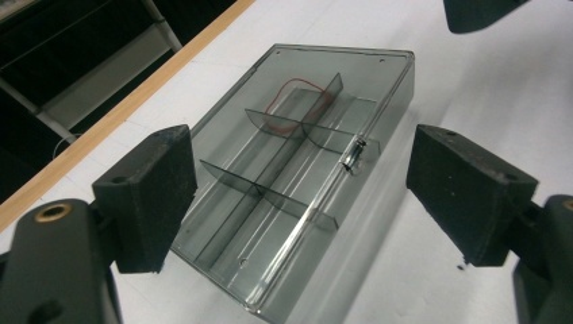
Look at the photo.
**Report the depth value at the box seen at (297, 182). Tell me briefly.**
21.3 centimeters, roughly.

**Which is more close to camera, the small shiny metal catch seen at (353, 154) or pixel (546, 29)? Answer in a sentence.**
The small shiny metal catch seen at (353, 154) is in front.

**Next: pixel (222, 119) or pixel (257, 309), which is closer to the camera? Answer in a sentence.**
That's pixel (257, 309).

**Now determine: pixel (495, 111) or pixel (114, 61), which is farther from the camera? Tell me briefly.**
Pixel (114, 61), I'd say.

